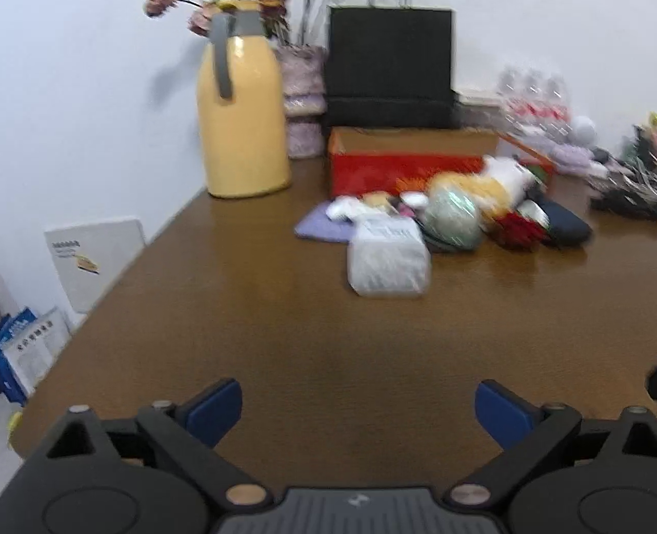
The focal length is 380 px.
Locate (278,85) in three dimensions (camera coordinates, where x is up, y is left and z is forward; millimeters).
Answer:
(276, 80, 534)

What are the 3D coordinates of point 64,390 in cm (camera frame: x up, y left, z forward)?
(-8.9, 20.7, 23.2)

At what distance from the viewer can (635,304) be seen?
0.917 ft

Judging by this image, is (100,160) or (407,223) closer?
(407,223)

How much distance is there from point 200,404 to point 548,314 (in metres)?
0.283

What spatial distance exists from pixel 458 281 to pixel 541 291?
0.080 m

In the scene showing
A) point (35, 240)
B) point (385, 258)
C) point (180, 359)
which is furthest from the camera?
point (35, 240)

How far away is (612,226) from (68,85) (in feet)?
4.172

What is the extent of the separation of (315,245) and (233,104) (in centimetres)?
26.0

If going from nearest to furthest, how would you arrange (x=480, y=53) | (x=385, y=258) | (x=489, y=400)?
(x=489, y=400) → (x=385, y=258) → (x=480, y=53)

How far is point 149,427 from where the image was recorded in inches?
3.16

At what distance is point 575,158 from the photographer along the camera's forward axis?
0.654 m

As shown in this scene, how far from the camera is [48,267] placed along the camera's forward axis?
3.530ft

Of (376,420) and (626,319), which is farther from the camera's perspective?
(626,319)

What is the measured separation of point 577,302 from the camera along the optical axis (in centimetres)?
29.0

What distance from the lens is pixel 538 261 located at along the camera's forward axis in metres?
0.357

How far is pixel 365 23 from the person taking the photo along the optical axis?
631mm

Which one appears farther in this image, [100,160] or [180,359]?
[100,160]

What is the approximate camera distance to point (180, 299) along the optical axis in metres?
0.332

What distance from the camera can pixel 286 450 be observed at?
0.193 meters

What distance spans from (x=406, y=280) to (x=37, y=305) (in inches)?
58.54

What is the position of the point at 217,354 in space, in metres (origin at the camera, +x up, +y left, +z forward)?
(-0.062, 0.082, 0.266)

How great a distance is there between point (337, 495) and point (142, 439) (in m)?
0.057
